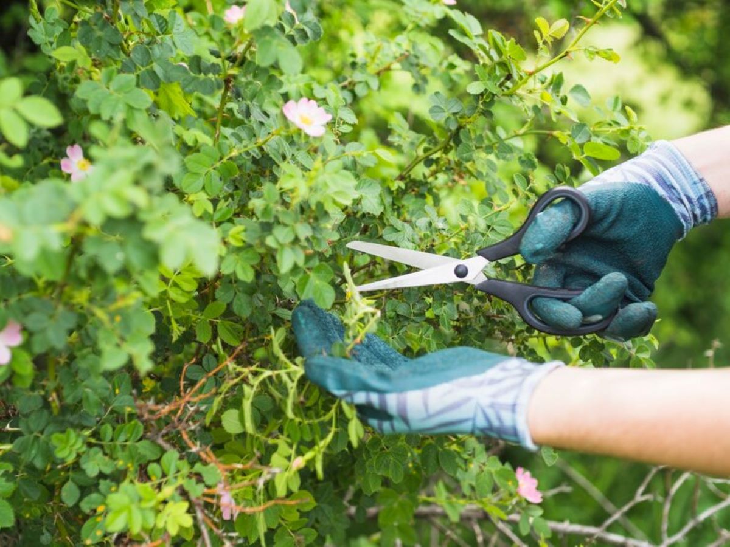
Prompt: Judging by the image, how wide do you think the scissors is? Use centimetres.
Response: approximately 8.6 centimetres

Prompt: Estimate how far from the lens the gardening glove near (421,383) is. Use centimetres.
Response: approximately 80.6 centimetres

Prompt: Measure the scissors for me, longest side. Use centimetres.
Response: approximately 21.9 centimetres

